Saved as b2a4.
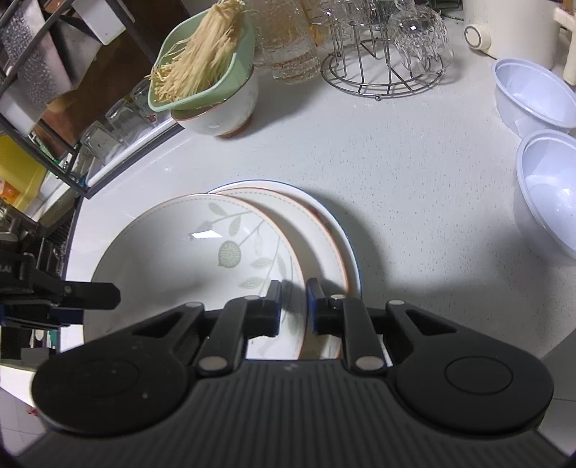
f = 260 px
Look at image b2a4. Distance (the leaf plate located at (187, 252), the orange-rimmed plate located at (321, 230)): 11.5 centimeters
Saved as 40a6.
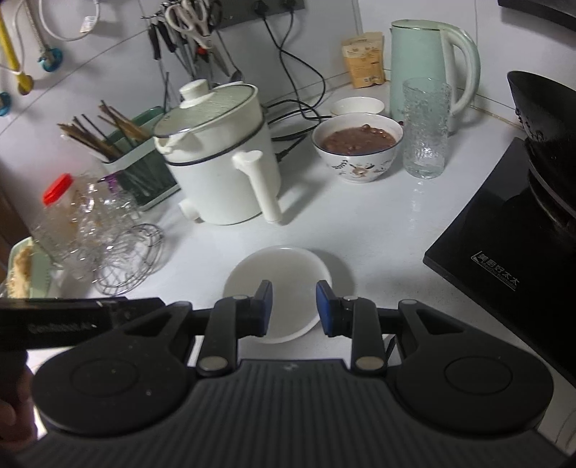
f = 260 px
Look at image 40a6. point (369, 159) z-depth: 36.6 centimeters
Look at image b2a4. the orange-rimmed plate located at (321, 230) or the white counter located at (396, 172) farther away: the white counter
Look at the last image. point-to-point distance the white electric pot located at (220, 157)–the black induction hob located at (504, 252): 39.6 centimeters
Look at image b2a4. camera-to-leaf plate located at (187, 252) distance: 20.1 centimeters
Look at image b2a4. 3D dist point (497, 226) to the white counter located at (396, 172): 10.2 centimeters
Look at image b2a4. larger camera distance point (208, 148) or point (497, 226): point (208, 148)
